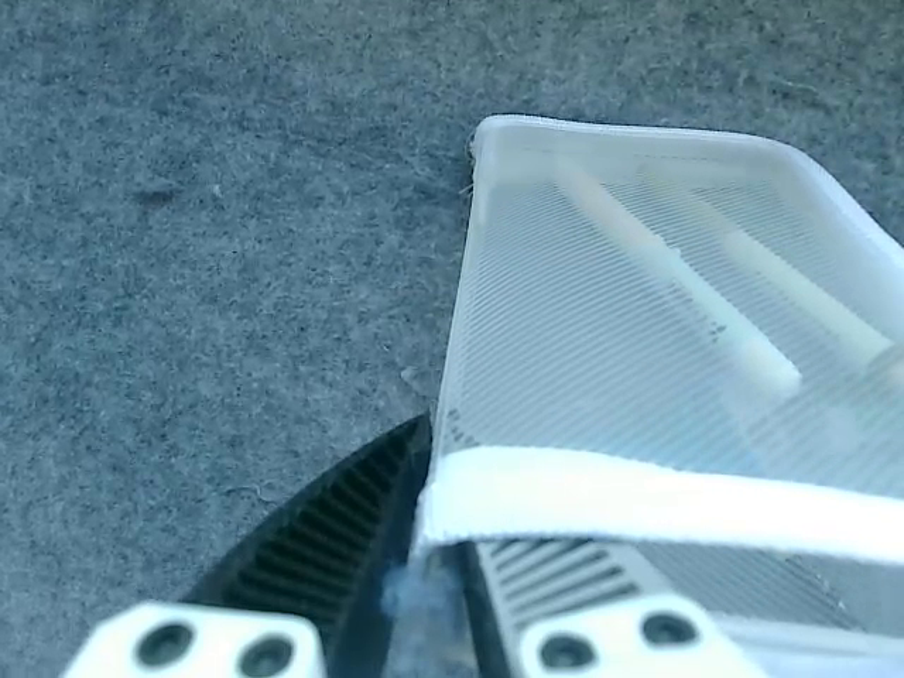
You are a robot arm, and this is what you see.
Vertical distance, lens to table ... 274 mm.
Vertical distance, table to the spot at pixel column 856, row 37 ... 0 mm.
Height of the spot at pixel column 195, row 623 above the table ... 202 mm.
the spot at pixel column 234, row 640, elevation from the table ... 204 mm.
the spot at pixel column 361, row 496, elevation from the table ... 166 mm.
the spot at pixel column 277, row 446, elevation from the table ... 0 mm.
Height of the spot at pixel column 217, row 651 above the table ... 206 mm.
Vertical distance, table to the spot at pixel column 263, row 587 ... 191 mm.
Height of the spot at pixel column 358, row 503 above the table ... 168 mm.
